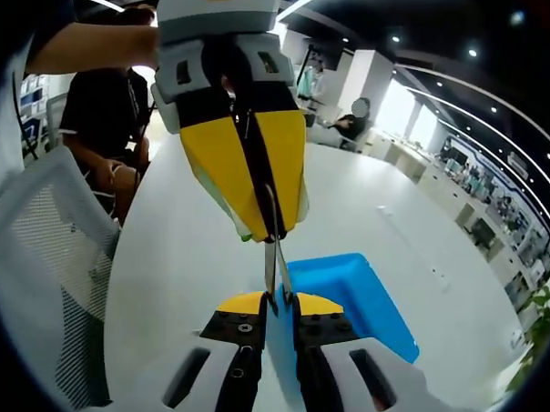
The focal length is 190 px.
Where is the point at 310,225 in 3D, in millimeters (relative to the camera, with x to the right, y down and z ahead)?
(66, 35, 350)

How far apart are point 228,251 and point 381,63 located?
466.1 centimetres

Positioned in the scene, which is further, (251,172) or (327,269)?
(327,269)

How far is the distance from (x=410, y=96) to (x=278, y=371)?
552.3 centimetres

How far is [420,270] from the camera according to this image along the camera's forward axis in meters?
0.31

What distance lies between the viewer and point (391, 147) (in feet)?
8.63

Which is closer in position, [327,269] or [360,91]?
[327,269]

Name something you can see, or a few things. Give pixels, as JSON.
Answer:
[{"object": "thin metal tweezers", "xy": [272, 258]}]

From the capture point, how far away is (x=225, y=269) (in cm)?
23.1

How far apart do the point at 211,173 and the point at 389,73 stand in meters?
4.87

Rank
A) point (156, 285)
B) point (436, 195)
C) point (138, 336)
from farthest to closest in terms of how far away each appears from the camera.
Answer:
point (436, 195) > point (156, 285) > point (138, 336)

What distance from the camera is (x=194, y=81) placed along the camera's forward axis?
0.07 m

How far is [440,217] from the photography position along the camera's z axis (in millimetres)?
604

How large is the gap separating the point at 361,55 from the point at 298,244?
467.1 centimetres

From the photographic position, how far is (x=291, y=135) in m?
0.07

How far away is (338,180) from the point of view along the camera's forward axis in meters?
0.55

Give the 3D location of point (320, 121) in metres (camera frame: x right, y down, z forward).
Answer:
(0.565, -1.076, 2.233)

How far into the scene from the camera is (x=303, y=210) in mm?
70
